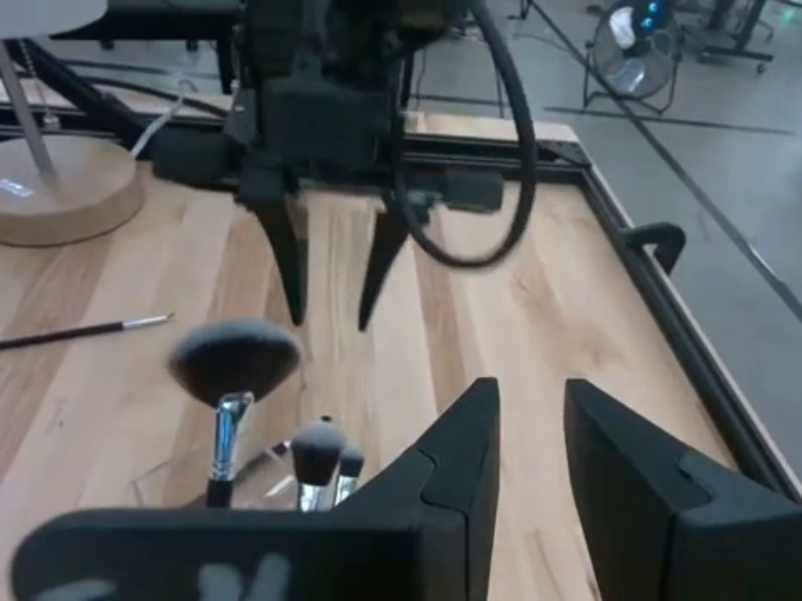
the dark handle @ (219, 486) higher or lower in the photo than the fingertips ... lower
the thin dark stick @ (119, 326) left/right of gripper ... left
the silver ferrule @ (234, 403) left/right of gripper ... left
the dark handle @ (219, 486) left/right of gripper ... left
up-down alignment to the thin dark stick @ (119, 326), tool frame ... down by 10.4 centimetres
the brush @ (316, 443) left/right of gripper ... left
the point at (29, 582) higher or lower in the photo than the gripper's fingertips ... lower
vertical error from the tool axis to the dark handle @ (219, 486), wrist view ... down by 12.4 centimetres
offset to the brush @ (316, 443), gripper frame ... left by 8.6 centimetres, down by 9.1 centimetres and forward by 11.4 centimetres
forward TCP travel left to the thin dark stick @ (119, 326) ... 27.8 centimetres
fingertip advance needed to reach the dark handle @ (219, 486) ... 12.2 centimetres
